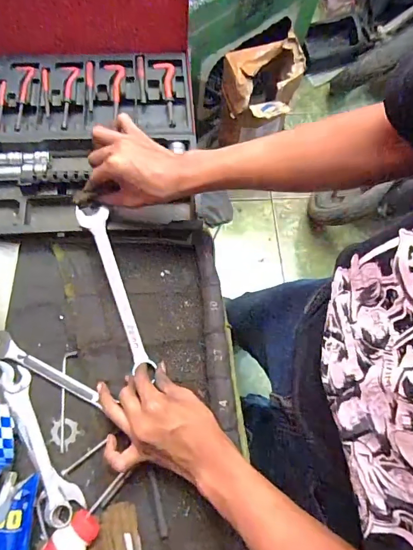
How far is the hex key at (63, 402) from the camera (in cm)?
47.7
